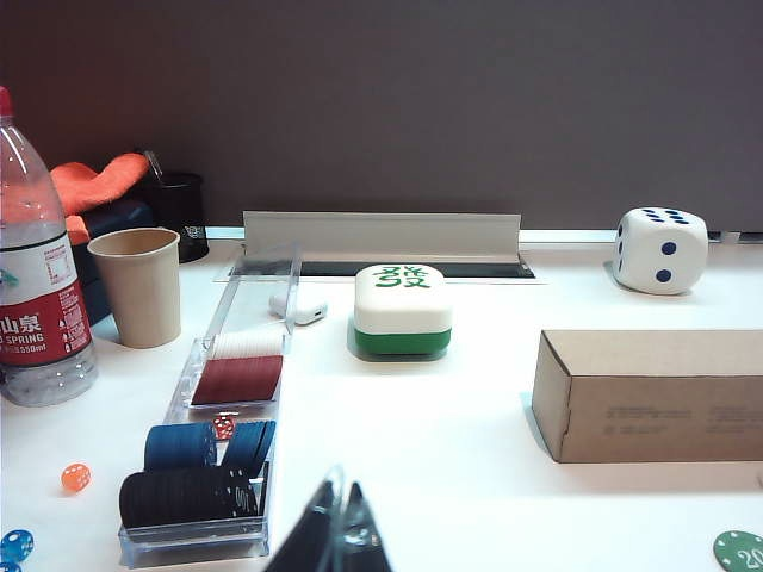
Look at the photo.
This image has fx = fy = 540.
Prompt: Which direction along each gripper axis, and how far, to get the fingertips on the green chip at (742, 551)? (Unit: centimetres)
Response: right 20.1 cm, down 19.1 cm and forward 12.6 cm

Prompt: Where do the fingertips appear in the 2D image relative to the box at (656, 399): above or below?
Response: below

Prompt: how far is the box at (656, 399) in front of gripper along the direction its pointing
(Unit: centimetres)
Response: about 20.5 cm

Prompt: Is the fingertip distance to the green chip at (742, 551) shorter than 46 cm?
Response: yep

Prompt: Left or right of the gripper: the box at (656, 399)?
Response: right

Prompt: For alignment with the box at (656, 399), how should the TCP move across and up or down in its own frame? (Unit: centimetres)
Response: right 17.5 cm and down 15.1 cm

